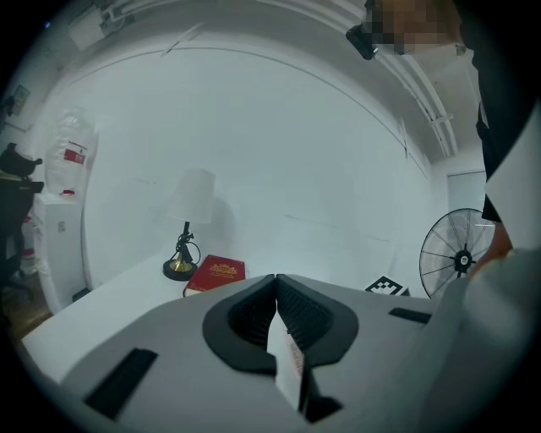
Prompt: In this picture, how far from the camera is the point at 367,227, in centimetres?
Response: 75.1 centimetres

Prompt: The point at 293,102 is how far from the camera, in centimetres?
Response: 62.0 centimetres

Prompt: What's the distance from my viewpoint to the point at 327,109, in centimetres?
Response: 67.7 centimetres

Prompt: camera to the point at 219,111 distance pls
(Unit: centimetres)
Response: 52.5 centimetres

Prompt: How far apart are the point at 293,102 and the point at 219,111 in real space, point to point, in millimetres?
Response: 437 millimetres

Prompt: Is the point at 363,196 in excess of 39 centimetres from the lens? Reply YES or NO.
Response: YES

